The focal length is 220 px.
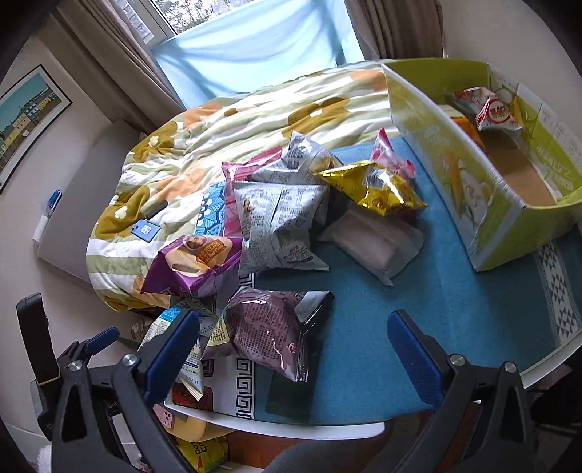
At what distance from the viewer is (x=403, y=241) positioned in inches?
8.44

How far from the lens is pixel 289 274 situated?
0.912 feet

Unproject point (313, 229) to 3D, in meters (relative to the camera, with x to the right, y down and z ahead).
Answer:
(0.027, -0.022, 0.263)

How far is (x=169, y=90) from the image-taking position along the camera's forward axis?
0.969 meters

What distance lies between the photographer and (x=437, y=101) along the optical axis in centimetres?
24.8

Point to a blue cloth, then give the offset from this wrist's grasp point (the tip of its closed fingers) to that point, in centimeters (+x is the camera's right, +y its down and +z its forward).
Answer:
(454,302), offset (17.3, 2.1, 5.4)

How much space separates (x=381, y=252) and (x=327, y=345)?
0.114m

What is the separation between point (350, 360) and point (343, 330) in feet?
0.113

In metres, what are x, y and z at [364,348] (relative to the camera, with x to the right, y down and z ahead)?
(0.077, 0.104, 0.205)

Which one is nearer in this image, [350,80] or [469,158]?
[469,158]

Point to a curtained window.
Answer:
(254, 47)

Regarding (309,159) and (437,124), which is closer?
(437,124)

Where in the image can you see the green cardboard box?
[483, 174]

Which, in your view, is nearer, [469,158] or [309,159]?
[469,158]

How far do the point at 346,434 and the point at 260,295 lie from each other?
0.164m

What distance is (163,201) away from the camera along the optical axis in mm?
740

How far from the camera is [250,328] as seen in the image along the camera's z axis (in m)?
0.186

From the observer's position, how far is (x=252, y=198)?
0.242 metres

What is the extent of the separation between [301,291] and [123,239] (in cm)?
77.1

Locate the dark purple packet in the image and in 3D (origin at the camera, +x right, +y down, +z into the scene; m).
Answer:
(265, 334), at (-0.021, 0.074, 0.182)

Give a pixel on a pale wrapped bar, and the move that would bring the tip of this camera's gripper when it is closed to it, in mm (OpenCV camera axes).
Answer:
(374, 241), offset (88, -43, 93)

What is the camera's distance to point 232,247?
27.9 centimetres
